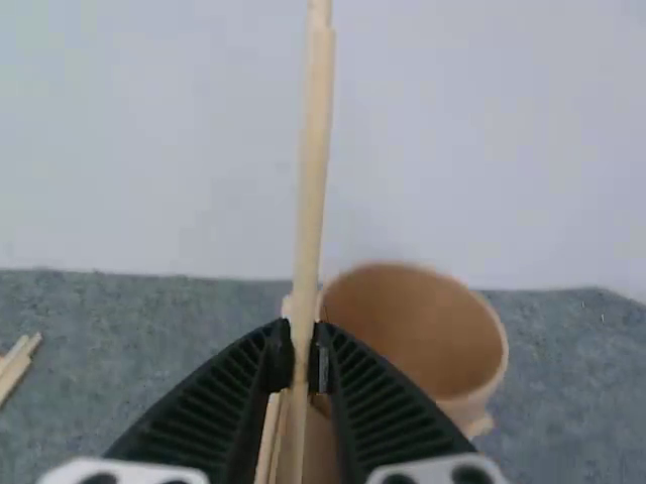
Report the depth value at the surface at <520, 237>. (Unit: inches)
17.7 inches.
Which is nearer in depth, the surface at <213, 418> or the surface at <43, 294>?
The surface at <213, 418>.
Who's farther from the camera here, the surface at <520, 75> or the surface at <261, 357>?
The surface at <520, 75>.
